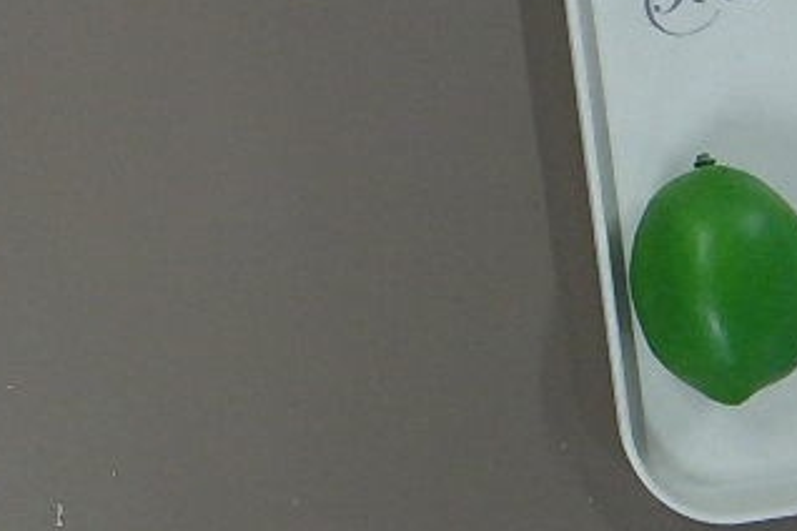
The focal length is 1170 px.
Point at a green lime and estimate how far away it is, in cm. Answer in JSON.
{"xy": [728, 286], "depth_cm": 33.8}
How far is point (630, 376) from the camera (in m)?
0.374
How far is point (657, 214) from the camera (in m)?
0.355
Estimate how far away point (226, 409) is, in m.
0.376
